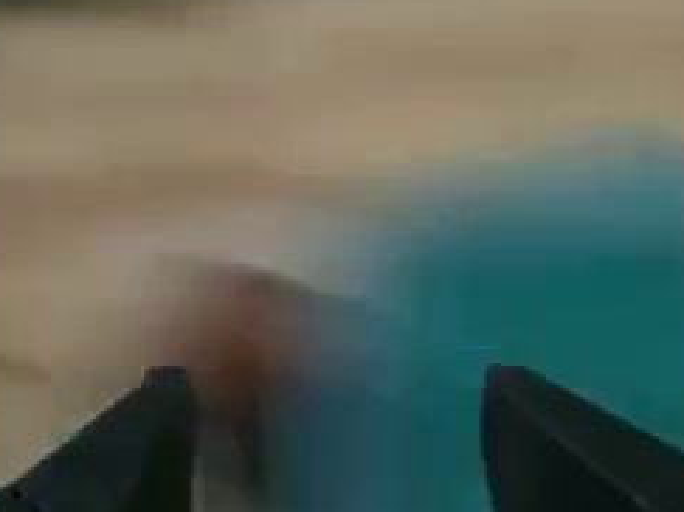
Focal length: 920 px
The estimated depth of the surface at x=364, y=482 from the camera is 36.2 cm.
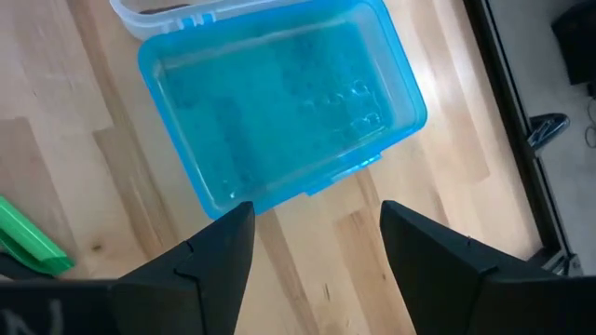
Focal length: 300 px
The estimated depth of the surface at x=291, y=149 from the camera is 25.5 cm.
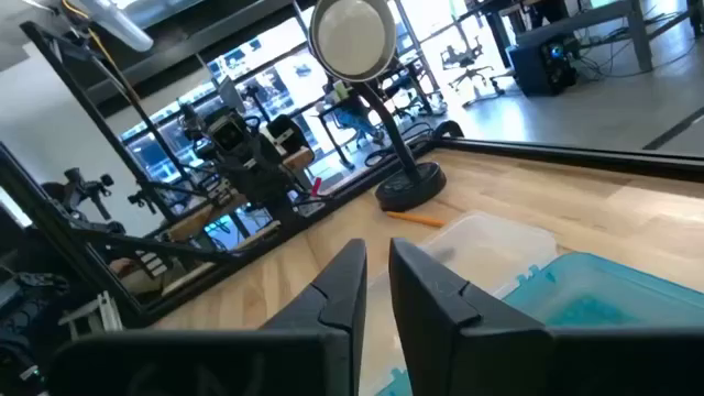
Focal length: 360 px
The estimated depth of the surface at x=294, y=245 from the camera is 70.6 cm.
